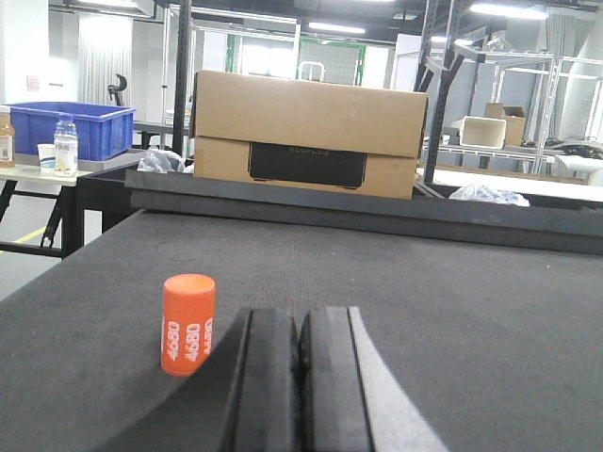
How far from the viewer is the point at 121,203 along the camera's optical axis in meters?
1.38

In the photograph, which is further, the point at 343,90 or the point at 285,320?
the point at 343,90

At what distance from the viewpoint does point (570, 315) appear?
0.65 meters

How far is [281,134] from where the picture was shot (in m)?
0.95

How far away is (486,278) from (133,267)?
551 millimetres

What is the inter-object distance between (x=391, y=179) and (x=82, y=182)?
35.98 inches

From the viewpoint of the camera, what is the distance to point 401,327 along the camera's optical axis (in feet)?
1.83

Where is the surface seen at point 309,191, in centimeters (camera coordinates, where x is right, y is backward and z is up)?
(3.5, -94.8, 2.7)

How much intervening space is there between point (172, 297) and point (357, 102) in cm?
64.7

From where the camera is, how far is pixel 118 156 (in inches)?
69.38

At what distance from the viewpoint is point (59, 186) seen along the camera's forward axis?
58.78 inches

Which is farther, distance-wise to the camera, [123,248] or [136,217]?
[136,217]

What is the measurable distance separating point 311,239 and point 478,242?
0.36 metres

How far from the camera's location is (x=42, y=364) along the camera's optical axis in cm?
42.0

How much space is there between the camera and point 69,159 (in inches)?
55.75

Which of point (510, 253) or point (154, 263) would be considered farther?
point (510, 253)

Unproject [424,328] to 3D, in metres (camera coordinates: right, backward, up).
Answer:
(0.158, -0.562, -0.148)

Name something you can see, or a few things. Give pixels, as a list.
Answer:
- water bottle (65, 145)
